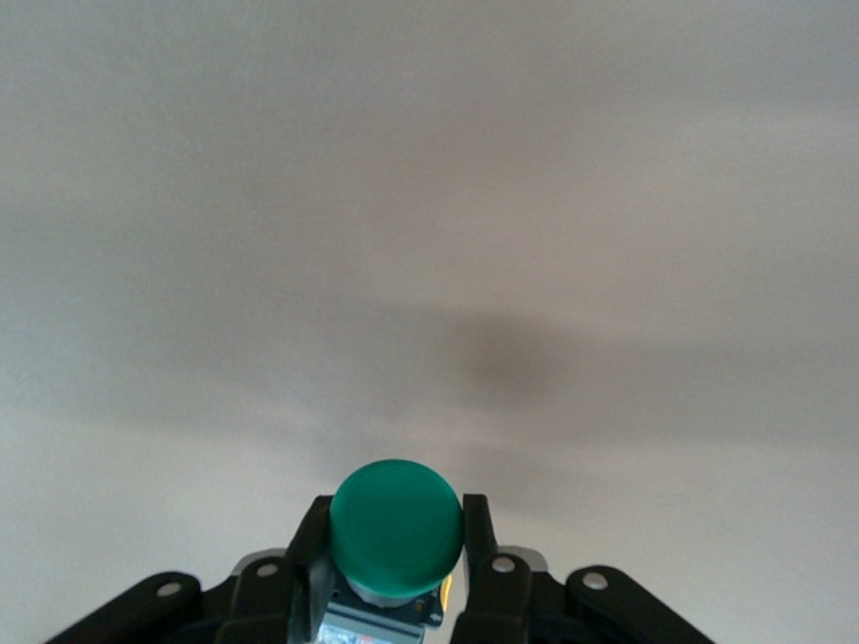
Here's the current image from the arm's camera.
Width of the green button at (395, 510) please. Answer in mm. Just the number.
33

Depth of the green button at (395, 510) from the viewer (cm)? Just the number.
13.6

